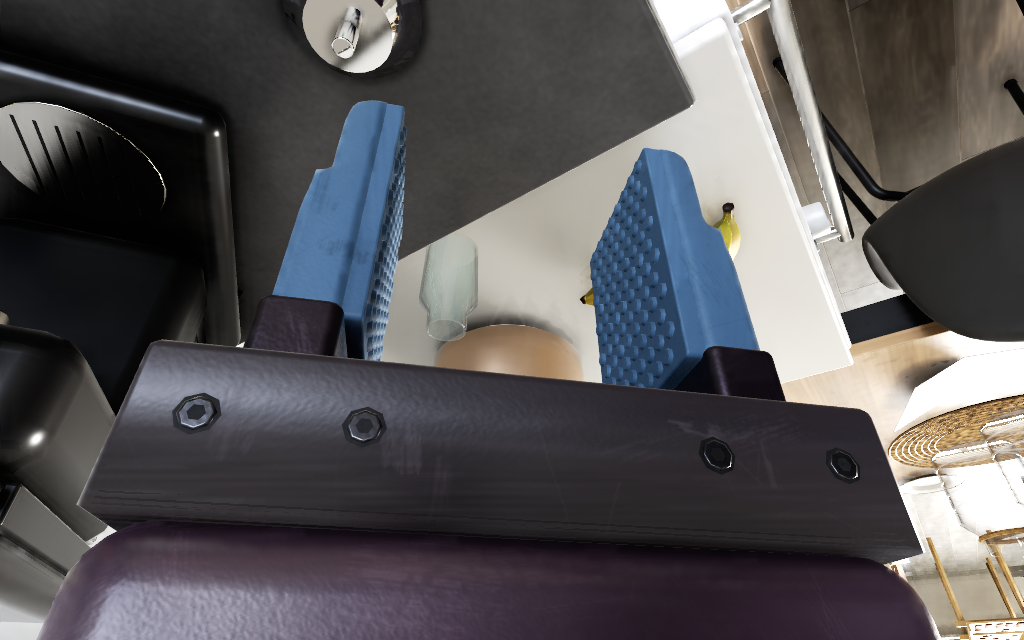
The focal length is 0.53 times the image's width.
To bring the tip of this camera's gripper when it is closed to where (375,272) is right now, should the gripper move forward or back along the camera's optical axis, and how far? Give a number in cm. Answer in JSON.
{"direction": "back", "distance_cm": 4.2}

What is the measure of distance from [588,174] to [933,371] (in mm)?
873

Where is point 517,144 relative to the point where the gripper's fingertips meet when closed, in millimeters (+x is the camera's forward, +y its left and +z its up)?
(276, -4, 99)

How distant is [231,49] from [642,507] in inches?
15.36

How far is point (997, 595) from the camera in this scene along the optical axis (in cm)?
597.1

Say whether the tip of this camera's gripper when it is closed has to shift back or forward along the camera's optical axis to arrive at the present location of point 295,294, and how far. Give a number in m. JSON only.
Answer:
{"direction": "back", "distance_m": 0.050}

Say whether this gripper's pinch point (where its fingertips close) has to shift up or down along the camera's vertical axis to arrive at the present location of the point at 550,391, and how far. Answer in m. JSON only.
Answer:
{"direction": "down", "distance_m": 0.038}

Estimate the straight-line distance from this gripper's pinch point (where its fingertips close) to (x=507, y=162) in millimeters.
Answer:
303

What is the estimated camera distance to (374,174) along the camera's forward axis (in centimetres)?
9.6

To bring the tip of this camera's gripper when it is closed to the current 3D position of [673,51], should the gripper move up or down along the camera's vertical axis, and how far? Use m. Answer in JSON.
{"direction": "up", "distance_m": 0.143}

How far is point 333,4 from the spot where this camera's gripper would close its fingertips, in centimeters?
24.6

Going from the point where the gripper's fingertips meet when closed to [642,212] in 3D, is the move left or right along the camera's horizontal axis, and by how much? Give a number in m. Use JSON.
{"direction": "right", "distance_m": 0.027}

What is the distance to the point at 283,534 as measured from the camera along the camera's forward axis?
56mm

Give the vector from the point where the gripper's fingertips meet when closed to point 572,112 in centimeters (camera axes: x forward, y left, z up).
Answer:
(25.4, -4.2, 11.4)

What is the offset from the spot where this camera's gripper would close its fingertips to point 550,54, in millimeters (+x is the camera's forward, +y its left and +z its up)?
(220, -25, 138)

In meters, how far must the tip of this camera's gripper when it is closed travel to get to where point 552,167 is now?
0.31

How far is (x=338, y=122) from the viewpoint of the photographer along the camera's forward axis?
1.275ft

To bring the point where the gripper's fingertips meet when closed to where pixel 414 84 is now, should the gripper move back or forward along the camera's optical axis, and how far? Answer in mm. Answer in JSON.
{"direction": "forward", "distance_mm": 237}

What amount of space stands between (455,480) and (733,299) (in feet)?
0.20

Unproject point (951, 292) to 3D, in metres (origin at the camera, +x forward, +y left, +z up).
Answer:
(0.832, -0.663, 0.041)
